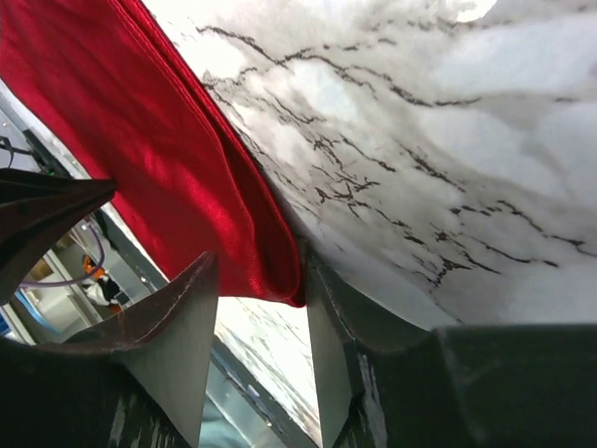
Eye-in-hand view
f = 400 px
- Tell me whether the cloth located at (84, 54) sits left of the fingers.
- yes
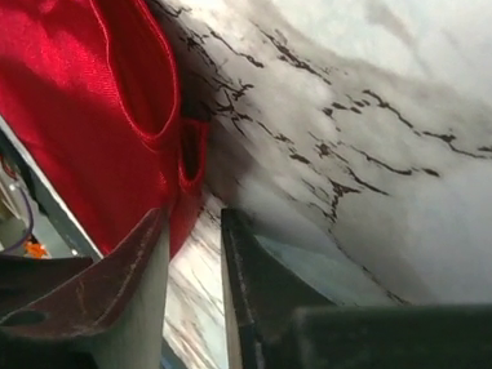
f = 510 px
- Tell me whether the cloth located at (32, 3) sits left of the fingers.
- yes
